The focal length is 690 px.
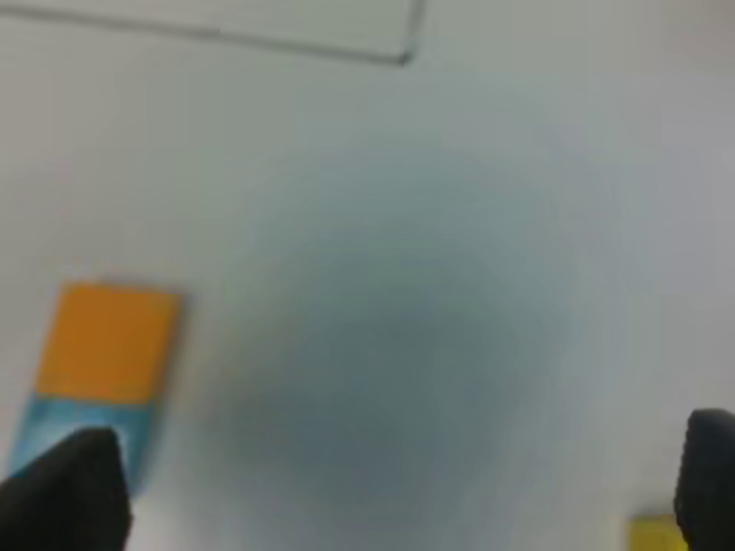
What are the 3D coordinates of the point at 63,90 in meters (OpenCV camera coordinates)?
(-0.138, -0.087, 0.321)

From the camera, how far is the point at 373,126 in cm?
34.2

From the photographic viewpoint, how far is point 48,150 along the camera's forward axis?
315 mm

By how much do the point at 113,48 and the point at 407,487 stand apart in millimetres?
245

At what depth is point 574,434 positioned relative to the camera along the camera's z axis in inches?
13.15

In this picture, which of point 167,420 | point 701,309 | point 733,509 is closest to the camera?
point 733,509

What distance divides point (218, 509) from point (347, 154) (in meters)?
0.17

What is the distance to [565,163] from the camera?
35.6 cm

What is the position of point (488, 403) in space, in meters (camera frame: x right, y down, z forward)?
(0.059, 0.059, 0.329)

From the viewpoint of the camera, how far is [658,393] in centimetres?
34.5

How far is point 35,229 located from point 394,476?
0.19m

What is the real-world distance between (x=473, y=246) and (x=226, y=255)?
120mm

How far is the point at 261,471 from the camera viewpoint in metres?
0.30

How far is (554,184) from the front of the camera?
0.35 metres

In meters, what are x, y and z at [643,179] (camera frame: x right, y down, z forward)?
(0.145, -0.052, 0.362)

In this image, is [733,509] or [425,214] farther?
[425,214]

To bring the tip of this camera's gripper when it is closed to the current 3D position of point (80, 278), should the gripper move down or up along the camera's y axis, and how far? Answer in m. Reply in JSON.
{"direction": "up", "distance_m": 0.031}

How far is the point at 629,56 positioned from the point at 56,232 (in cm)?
30.0

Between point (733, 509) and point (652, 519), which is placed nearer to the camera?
point (733, 509)

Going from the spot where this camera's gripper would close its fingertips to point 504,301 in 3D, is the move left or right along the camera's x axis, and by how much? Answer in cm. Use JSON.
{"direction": "right", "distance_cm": 6.4}

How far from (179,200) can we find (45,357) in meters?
0.09

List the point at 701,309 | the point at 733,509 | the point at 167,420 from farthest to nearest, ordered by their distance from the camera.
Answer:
the point at 701,309
the point at 167,420
the point at 733,509

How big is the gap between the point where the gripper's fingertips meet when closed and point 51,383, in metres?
0.19

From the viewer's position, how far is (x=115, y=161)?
0.32 metres

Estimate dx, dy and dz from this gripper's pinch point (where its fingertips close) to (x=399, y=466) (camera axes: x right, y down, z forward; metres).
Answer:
(0.011, 0.054, 0.197)

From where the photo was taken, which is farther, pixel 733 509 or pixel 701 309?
pixel 701 309

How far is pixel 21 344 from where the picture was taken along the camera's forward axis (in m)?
0.30
